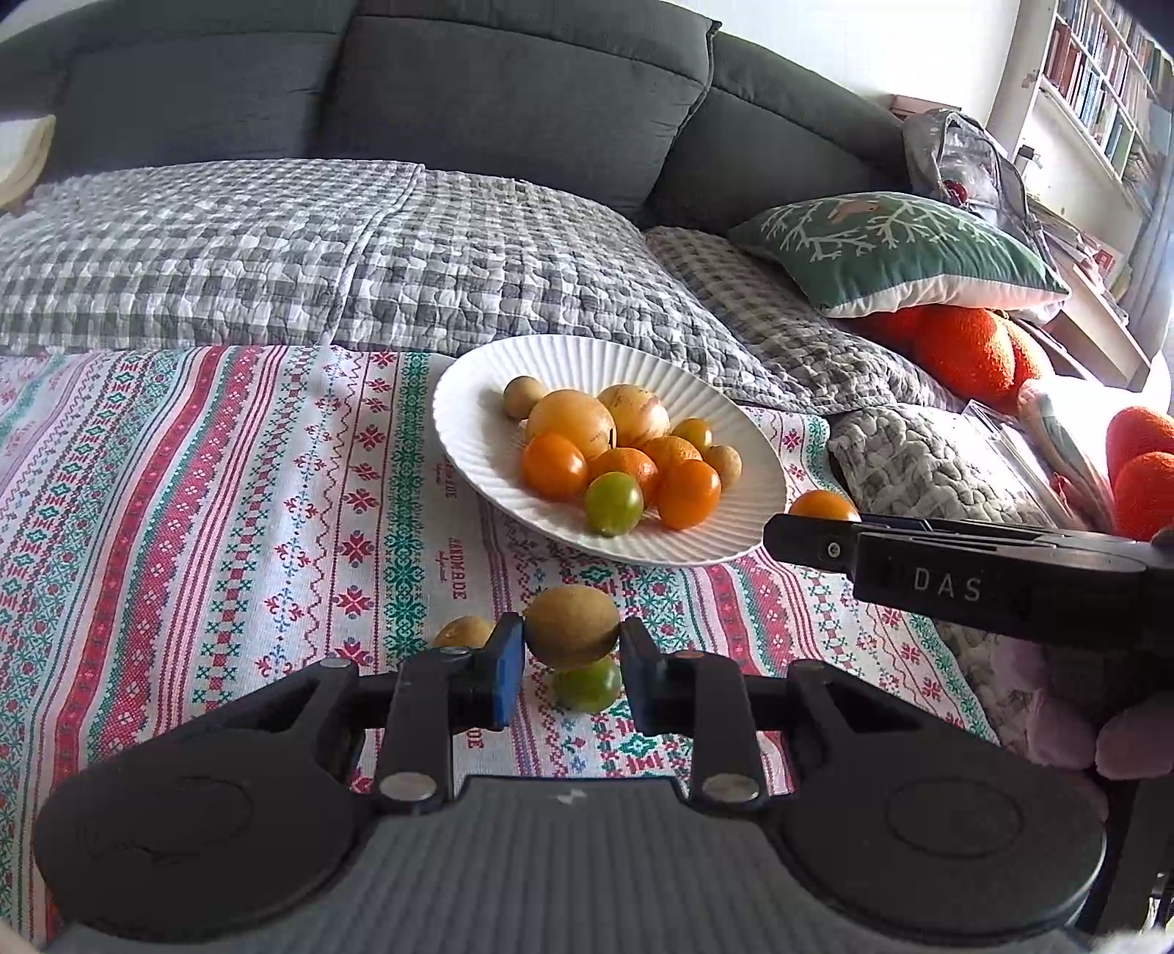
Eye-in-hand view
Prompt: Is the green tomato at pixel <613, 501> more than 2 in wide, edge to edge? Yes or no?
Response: No.

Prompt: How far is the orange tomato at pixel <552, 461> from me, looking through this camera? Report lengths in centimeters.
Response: Approx. 27.1 cm.

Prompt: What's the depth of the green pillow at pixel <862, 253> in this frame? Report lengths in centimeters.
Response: Approx. 47.8 cm.

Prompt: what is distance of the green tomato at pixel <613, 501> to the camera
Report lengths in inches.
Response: Approx. 9.9 in.

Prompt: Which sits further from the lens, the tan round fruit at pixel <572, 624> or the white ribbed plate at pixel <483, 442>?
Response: The white ribbed plate.

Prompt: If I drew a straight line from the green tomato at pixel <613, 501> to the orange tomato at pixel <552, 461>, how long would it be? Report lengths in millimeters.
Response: Approx. 40 mm.

